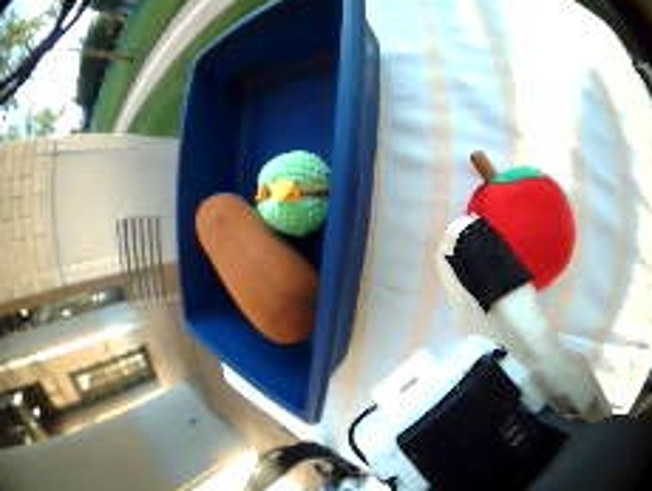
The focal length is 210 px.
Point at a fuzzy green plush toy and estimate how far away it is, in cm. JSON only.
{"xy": [290, 197], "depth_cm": 17.5}
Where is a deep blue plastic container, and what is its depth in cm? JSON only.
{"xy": [284, 83], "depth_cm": 23.8}
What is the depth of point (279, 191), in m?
0.169
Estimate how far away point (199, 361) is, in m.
2.693
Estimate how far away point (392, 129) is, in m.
0.179
